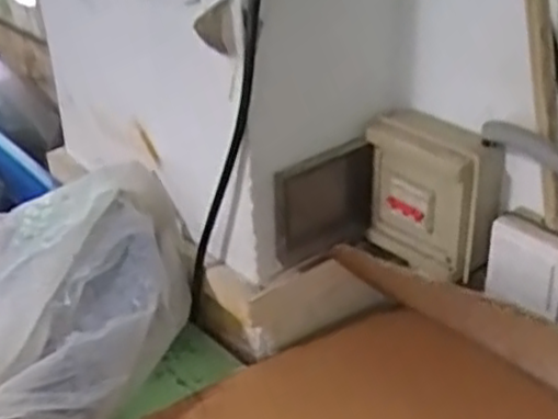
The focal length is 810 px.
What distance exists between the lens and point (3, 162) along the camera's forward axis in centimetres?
120.5

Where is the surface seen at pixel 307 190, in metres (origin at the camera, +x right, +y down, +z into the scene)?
(0.030, -0.020, 0.847)

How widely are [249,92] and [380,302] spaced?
36.3 centimetres

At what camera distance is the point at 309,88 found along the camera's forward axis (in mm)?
800

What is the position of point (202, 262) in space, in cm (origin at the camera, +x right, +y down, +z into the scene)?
(-8.3, 5.8, 88.3)

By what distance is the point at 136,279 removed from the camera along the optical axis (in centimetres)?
80.9

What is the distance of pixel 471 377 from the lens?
0.965m

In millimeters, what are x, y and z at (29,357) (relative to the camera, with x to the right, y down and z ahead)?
(-223, 132, 731)

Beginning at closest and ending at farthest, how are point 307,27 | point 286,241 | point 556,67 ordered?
point 556,67
point 307,27
point 286,241

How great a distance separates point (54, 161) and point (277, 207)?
439 millimetres

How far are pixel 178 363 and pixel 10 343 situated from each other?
8.69 inches

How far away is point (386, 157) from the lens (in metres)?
0.854

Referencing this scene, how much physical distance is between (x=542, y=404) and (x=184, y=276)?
1.520 feet

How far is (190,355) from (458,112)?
16.21 inches

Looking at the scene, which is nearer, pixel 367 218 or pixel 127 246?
pixel 127 246

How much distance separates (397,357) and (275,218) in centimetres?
22.4

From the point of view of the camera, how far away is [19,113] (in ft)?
4.880

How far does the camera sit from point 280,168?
82.1 centimetres

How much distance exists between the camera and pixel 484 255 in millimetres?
842

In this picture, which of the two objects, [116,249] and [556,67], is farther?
[116,249]

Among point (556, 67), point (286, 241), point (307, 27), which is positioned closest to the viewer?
point (556, 67)

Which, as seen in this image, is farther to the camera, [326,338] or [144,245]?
[326,338]

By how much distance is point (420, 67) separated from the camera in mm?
886
